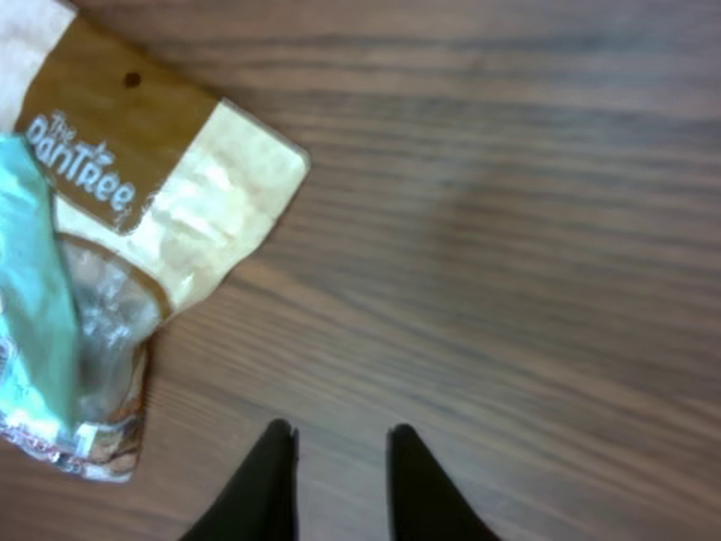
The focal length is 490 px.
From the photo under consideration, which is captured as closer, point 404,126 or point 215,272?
point 404,126

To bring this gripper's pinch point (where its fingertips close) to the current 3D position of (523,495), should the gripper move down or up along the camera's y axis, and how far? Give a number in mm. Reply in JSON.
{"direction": "down", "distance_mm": 66}

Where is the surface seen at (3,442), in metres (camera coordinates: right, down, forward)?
(-0.229, 0.111, 0.308)

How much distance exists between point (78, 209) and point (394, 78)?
0.135 m

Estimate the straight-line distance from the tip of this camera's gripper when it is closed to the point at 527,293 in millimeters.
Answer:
123

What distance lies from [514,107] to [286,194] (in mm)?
96

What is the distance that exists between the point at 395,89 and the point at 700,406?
17.0cm

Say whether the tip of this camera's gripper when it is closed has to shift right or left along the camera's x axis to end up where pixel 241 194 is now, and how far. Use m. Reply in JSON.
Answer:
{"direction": "left", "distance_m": 0.048}

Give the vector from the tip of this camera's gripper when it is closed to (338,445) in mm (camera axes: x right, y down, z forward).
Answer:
(-10, 51, 143)

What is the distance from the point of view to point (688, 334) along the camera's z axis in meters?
0.183

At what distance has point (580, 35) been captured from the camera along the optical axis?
0.168 metres

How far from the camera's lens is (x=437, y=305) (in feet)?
0.677

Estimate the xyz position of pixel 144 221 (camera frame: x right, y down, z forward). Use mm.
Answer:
(-86, -19, 193)

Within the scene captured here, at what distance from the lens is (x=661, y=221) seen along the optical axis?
17.6cm

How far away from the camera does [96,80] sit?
0.639 feet

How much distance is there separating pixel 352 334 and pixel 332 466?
7.3 cm

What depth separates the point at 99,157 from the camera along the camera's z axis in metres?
0.191

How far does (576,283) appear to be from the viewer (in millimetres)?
189

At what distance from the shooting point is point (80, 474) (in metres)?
0.295

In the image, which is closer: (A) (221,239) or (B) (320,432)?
(A) (221,239)

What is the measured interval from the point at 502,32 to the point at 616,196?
0.237 ft

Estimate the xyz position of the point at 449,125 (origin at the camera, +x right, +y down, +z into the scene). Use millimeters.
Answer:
(34, -56, 187)

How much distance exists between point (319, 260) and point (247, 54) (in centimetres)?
9.1

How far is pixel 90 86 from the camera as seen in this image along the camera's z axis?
19.4 cm

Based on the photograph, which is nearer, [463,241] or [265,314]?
[463,241]

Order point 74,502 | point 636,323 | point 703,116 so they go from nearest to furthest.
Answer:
point 703,116 < point 636,323 < point 74,502

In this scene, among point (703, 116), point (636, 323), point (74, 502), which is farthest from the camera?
point (74, 502)
